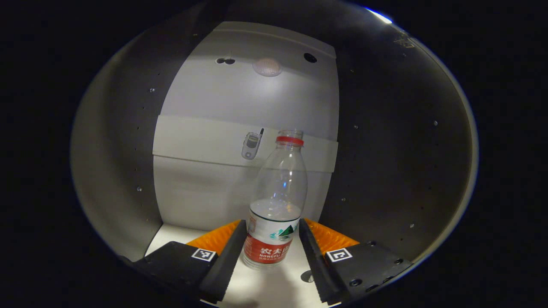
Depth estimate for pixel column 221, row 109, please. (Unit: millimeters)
Approximately 206 millimeters.

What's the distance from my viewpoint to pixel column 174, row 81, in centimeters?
Approximately 17.0 centimeters.

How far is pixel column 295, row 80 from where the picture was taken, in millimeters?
Approximately 241 millimeters.

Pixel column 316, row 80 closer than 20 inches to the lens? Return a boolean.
True

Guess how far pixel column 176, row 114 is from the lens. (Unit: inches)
Approximately 7.2 inches.

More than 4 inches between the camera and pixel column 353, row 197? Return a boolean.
True

